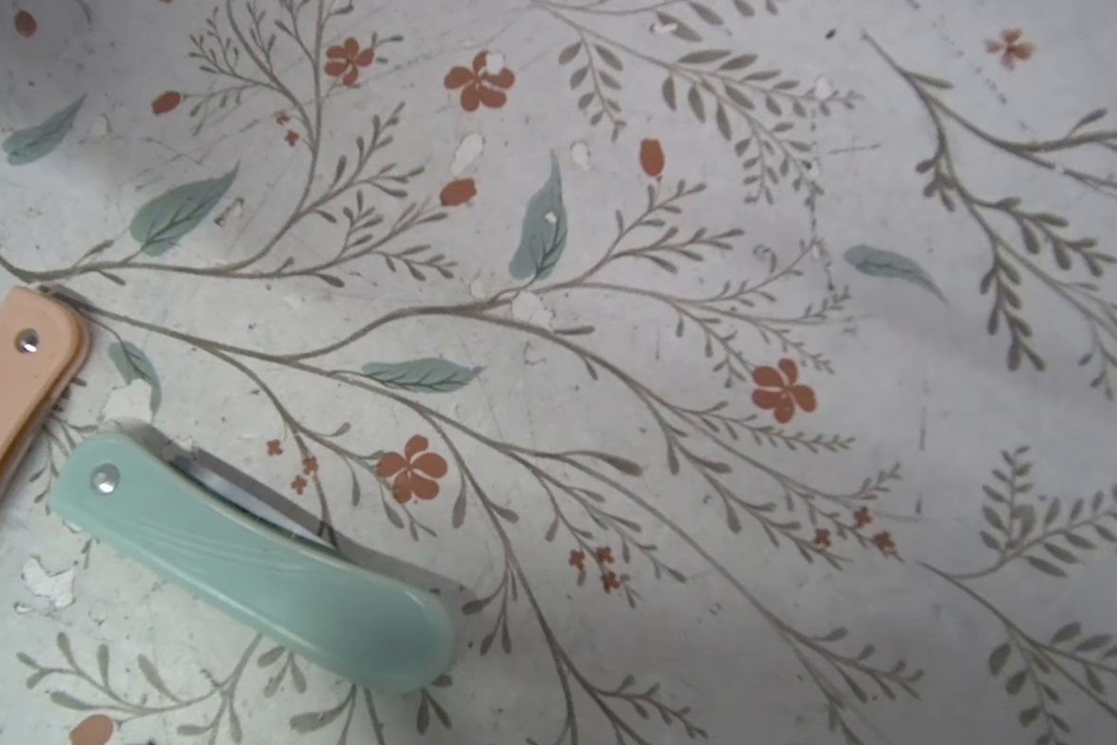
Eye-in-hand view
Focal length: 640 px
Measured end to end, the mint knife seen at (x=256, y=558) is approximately 9.9cm.
